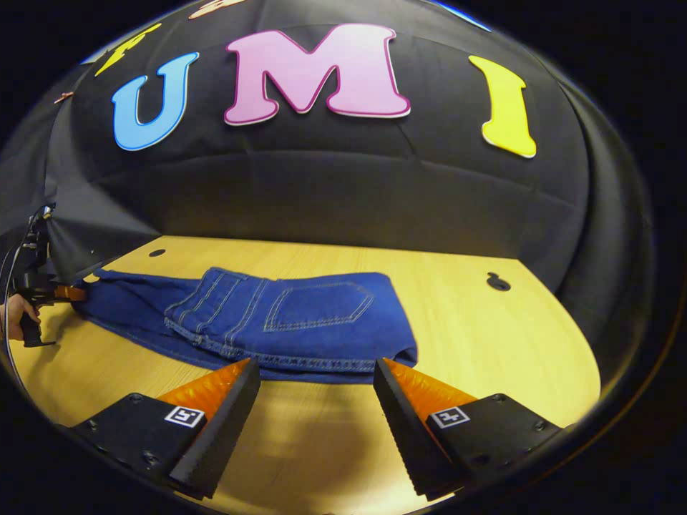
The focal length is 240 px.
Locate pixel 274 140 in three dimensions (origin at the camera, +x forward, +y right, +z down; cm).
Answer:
(38.5, -12.8, -26.6)

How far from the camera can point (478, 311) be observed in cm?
31.8

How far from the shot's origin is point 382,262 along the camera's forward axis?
47.5 centimetres

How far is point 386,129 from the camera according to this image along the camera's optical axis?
356 mm

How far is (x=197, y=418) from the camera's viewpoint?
0.053 meters

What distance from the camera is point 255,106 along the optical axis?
334 millimetres

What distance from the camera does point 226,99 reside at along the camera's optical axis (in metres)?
0.319

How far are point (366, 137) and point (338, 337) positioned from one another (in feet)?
1.244

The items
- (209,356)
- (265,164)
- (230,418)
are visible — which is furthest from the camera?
(265,164)

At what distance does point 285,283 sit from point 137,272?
406 millimetres

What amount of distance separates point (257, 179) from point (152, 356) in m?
0.429

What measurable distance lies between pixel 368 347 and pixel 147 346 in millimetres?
284

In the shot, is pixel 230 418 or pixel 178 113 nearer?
pixel 230 418

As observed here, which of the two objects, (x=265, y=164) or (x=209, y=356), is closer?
(x=209, y=356)

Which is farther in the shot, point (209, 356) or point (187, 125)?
point (187, 125)

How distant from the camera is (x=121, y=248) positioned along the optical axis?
51.2 cm

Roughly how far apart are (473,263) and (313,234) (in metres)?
0.381

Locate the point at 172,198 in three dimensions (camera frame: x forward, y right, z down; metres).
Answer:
(0.468, -0.451, -0.187)

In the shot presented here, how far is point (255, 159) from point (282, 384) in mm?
457

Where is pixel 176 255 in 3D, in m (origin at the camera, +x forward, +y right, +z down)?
(0.469, -0.421, -0.008)

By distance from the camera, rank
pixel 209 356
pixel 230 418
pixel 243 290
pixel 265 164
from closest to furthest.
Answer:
pixel 230 418 < pixel 209 356 < pixel 243 290 < pixel 265 164

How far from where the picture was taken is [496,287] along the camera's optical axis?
374 mm

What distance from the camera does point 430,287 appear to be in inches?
15.14
